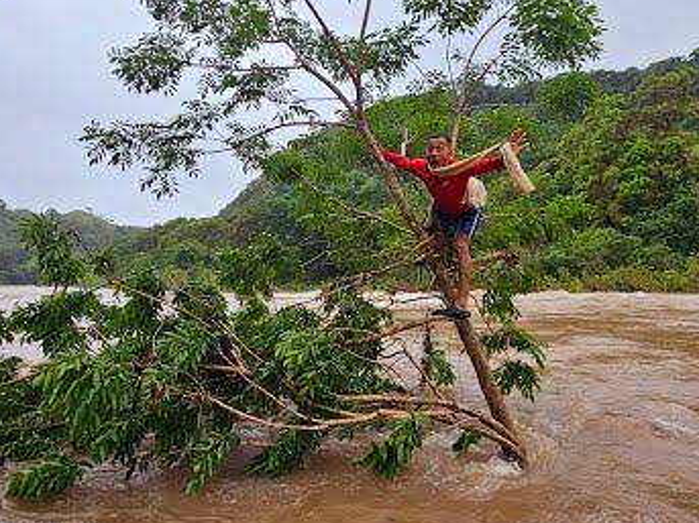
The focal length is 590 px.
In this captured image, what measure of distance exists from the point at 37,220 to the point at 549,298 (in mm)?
19688

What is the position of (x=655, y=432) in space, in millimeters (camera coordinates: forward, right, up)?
(5191, 2708, -1510)

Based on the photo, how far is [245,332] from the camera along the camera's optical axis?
5269mm

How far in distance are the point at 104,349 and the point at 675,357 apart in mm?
7905

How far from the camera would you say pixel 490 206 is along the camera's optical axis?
5.42 meters

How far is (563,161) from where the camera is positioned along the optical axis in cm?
3496

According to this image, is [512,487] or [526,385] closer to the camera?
[512,487]

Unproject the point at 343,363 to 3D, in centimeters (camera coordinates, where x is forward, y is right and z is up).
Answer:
(454, -4, -77)

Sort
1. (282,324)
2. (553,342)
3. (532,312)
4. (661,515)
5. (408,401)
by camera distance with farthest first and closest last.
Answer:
(532,312), (553,342), (282,324), (408,401), (661,515)

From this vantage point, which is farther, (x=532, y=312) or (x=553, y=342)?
(x=532, y=312)

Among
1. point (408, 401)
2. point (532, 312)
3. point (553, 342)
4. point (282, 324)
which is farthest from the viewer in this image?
point (532, 312)

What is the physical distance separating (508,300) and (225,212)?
2831 inches

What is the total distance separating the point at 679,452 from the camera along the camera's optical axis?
465 cm

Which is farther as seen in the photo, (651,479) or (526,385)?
(526,385)

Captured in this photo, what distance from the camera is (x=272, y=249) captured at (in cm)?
549

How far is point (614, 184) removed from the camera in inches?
1255

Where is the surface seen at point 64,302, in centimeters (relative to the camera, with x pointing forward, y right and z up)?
(469, -219, -31)

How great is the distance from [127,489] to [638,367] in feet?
21.7

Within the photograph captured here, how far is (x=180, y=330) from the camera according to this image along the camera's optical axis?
434cm

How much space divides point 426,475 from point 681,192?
2992cm

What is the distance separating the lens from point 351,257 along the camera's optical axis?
5767 mm

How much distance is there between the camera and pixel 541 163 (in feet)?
114

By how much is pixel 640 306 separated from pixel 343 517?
15927 mm
